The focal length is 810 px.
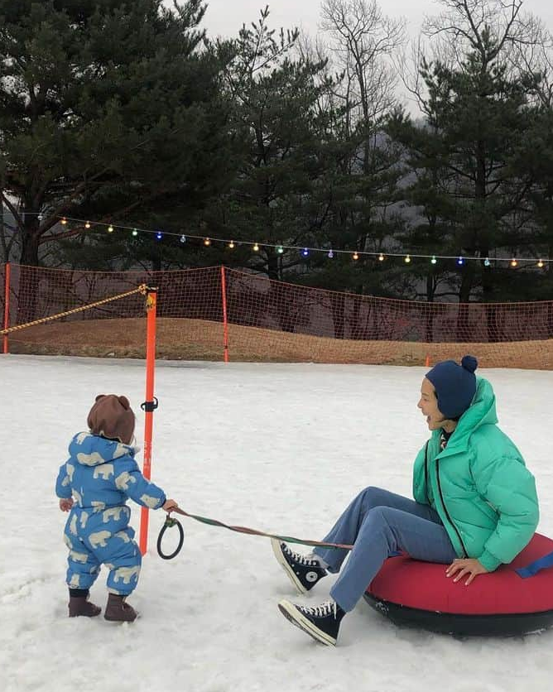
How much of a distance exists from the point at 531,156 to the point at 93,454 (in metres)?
20.3

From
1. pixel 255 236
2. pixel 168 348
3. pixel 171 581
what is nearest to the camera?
pixel 171 581

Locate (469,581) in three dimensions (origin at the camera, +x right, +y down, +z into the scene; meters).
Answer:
(0.79, 0.96, 3.36)

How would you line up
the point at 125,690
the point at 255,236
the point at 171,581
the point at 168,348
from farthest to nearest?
the point at 255,236, the point at 168,348, the point at 171,581, the point at 125,690

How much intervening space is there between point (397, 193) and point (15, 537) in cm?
2105

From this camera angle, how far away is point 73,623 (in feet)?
11.8

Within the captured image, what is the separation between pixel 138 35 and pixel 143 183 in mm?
2976

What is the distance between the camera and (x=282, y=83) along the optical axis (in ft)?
74.0

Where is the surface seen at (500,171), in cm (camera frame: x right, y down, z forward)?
(653, -508, 2320)

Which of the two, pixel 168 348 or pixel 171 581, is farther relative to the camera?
pixel 168 348

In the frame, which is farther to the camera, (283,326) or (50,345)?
(283,326)

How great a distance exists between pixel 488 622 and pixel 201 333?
527 inches

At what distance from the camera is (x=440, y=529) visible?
11.4 ft

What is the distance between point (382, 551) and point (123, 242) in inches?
731

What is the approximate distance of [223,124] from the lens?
17.9 m

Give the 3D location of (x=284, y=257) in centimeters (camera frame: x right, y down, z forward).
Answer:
(24, -260, 2366)

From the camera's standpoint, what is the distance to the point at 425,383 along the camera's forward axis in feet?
11.5

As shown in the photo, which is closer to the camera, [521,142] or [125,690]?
[125,690]

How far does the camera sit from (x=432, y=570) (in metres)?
3.42

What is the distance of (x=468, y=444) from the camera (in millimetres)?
3400

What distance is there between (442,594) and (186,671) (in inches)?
42.1

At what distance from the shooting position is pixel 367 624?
3.66m

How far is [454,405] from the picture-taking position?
11.2ft
